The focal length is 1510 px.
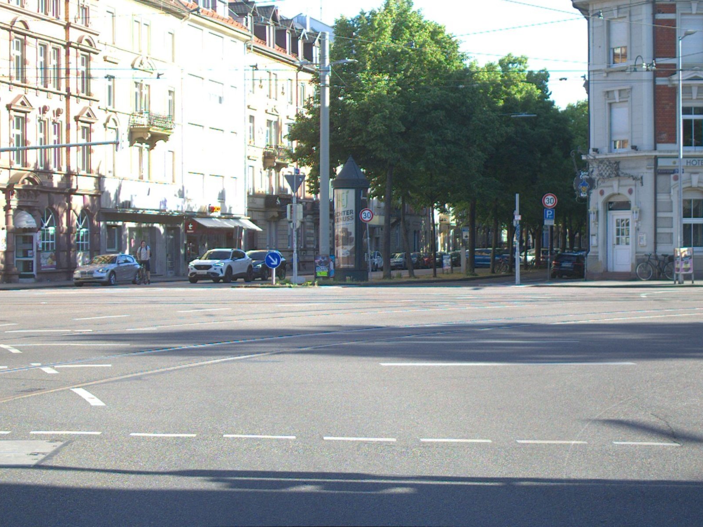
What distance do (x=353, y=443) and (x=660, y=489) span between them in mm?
2447

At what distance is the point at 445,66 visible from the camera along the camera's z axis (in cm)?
7069

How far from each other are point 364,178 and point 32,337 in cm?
4425

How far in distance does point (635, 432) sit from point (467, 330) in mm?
11128

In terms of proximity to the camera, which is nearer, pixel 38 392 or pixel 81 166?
pixel 38 392

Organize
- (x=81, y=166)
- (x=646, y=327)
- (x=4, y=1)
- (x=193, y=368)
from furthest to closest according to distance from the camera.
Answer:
1. (x=81, y=166)
2. (x=4, y=1)
3. (x=646, y=327)
4. (x=193, y=368)

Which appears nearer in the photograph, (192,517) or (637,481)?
(192,517)

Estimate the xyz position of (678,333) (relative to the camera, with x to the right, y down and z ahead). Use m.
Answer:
(4.84, 1.03, 22.39)

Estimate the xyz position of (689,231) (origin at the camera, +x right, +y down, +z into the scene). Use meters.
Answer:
(12.91, -1.23, 57.74)

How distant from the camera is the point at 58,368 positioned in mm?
16095

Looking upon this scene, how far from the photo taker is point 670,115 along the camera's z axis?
5773 cm

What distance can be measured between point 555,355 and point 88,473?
10.3 m

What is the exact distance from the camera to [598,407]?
518 inches

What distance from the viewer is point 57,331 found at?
888 inches

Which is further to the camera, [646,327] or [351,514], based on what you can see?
[646,327]

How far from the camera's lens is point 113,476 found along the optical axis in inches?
359

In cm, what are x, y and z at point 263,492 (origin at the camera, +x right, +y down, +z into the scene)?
(-51, 132, 872)

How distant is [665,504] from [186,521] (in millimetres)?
2793

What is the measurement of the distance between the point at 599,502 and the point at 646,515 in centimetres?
47

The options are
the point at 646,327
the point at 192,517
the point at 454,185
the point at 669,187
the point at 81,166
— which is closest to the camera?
the point at 192,517

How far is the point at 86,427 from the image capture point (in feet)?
37.2

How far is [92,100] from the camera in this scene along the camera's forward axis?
74.1 meters

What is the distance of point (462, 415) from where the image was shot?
12.5 metres
